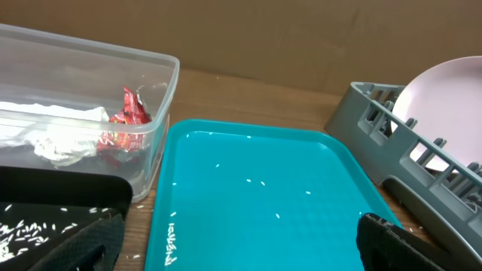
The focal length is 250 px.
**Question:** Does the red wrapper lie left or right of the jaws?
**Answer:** left

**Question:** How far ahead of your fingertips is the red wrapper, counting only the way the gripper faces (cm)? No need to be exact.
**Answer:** ~13 centimeters

